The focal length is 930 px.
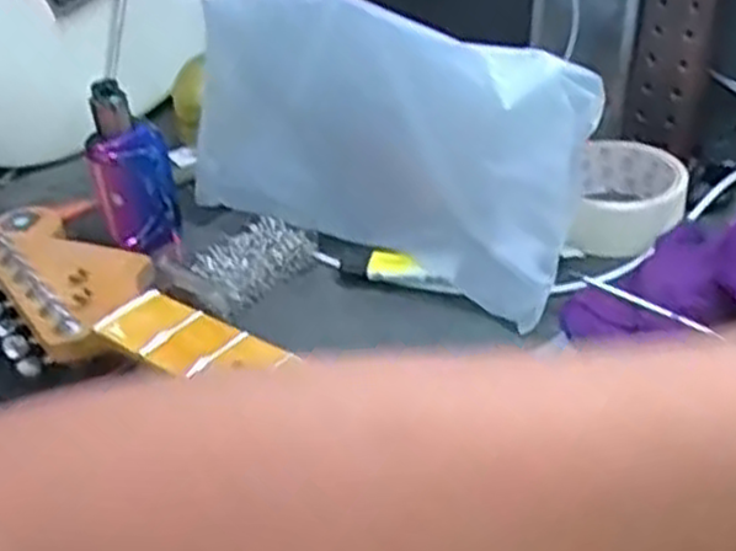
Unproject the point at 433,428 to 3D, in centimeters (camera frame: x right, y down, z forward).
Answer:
(1.6, 3.8, 23.2)

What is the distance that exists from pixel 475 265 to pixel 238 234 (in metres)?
0.166

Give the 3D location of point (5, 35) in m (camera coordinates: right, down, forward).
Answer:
(-0.277, -0.184, 0.707)

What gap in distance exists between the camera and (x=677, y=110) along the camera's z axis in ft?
2.190

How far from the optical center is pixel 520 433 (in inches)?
9.32

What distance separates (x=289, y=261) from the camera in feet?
1.984

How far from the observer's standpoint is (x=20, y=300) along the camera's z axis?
1.781ft

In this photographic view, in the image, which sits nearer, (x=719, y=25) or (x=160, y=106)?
(x=719, y=25)

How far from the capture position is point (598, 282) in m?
0.572

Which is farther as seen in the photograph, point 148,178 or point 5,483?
point 148,178

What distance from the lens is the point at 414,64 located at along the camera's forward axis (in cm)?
54.5

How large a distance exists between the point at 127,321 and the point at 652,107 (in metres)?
0.409

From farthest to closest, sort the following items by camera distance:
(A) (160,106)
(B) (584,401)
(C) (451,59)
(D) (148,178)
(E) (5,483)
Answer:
(A) (160,106) > (D) (148,178) > (C) (451,59) > (B) (584,401) > (E) (5,483)

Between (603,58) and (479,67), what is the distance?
11.55 inches

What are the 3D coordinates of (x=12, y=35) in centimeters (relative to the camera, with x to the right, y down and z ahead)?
(-27.4, -18.6, 71.4)

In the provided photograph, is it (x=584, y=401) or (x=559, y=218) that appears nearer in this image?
(x=584, y=401)

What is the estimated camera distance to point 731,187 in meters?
0.635

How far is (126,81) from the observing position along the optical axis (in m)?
0.796

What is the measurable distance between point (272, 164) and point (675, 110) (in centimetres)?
29.2

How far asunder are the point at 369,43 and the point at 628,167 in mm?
217

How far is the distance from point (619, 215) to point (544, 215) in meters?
0.080

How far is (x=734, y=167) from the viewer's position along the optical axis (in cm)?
64.4

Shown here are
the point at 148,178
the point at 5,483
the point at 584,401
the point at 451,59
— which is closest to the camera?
the point at 5,483
